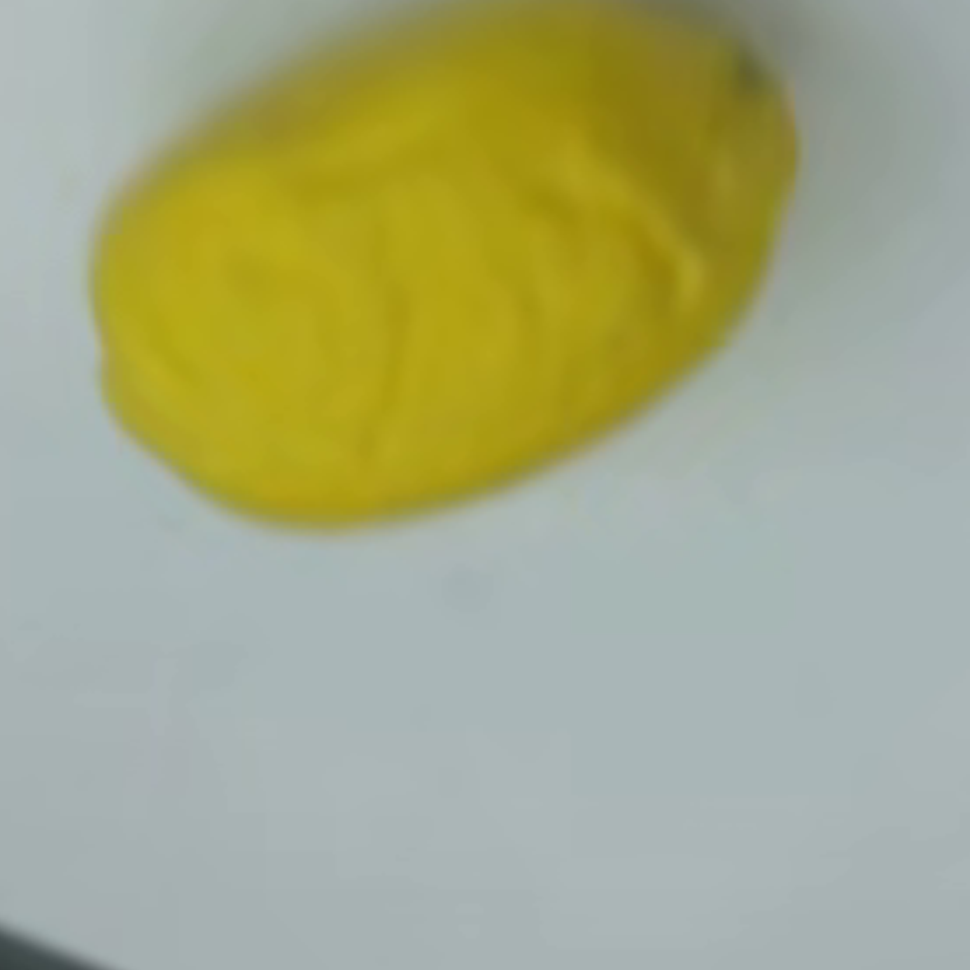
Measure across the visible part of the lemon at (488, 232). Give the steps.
Actual size ≈ 8.5 cm
Endpoints: (109, 404), (786, 99)
Size in the image = √((786 − 109)² + (404 − 99)²) = 743 px
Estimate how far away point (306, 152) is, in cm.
21.6
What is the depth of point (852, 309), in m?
0.28
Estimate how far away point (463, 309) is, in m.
0.22
